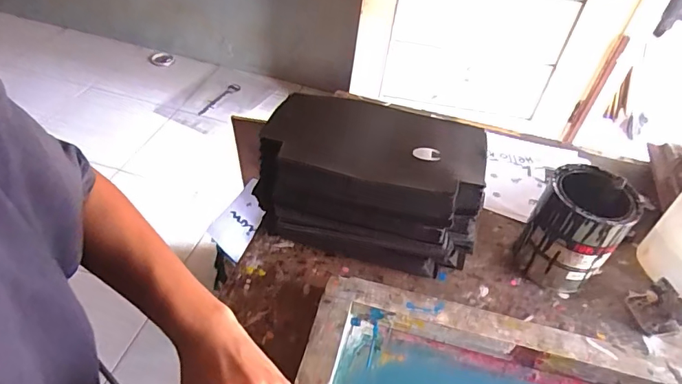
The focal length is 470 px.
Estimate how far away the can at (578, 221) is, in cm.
64.6
